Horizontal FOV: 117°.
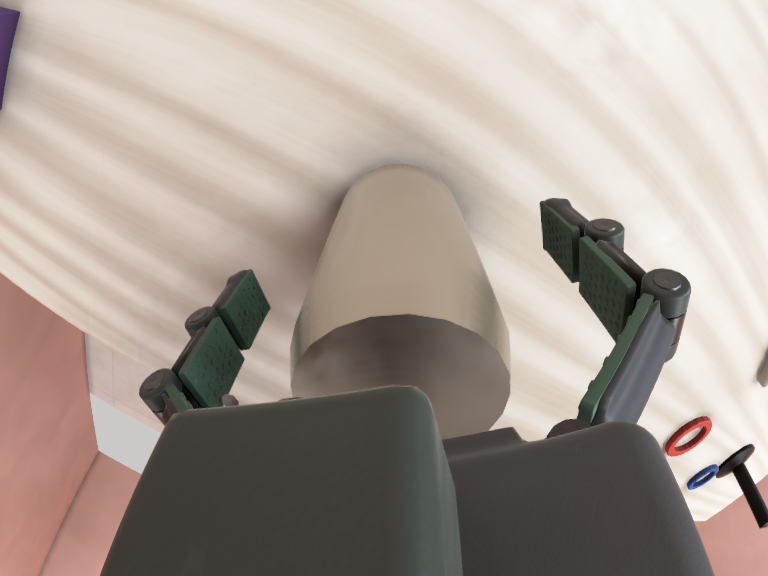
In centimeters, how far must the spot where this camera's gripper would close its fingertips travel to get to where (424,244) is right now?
5.2

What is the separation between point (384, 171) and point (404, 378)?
5.31 inches

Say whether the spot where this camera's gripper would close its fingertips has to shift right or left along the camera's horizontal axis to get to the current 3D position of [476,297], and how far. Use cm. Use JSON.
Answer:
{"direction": "right", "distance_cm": 2.1}

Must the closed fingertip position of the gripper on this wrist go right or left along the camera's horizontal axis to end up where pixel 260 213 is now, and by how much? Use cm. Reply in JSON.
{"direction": "left", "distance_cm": 8.7}

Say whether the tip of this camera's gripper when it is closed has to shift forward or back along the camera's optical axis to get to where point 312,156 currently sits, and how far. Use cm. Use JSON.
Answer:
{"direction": "forward", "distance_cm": 4.3}

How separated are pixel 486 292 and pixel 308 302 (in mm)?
56

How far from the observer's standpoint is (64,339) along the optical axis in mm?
1191

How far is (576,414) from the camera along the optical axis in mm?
336

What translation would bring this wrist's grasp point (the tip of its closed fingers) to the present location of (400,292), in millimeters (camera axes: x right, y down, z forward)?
(-1, 16, -73)

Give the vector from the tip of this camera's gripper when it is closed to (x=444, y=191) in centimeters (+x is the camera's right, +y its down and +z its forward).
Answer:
(2.7, -3.8, 2.4)

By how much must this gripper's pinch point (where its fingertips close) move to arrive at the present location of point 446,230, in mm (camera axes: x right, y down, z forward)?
(18, -7, -33)

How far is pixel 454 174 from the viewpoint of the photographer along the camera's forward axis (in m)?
0.22

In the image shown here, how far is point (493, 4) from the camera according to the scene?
162mm

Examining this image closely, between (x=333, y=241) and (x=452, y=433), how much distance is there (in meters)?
0.09

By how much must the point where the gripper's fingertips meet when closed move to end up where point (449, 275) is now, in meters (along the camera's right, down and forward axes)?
(0.013, 0.011, -0.065)

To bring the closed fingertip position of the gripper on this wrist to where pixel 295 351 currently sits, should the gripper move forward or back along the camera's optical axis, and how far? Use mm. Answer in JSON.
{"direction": "back", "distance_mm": 64}

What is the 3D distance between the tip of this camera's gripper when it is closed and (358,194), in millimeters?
39

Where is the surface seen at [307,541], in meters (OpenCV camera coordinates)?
(-0.005, 0.018, 0.022)

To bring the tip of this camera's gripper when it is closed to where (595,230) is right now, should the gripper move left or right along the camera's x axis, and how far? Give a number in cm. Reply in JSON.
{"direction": "right", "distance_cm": 7.1}

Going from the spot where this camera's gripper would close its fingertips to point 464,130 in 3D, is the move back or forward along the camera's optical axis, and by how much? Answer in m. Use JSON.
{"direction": "forward", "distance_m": 0.032}
